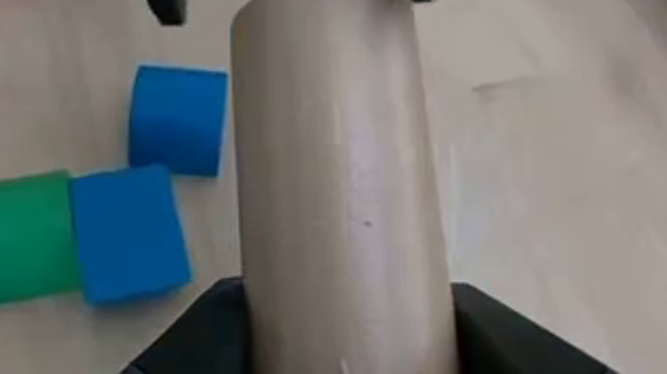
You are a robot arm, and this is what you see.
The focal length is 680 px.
In the camera's view, should the gripper head left or right to get from the tan cylinder at (348, 287) to the blue block at (124, 209)?
(A) left
(B) right
Answer: A
Reading the image from left to right, which do you come to first, the blue block at (124, 209) or the tan cylinder at (348, 287)?
(A) the blue block
(B) the tan cylinder
Answer: A
If the camera pans steadily, which direction, left or right, makes the green block at (17, 230) drop out of view soonest?
(A) right
(B) left
Answer: A
If you counted objects on each side of the photo's vertical midline, which side's count, left or right, would include the green block at (17, 230)?
(A) left
(B) right
Answer: A
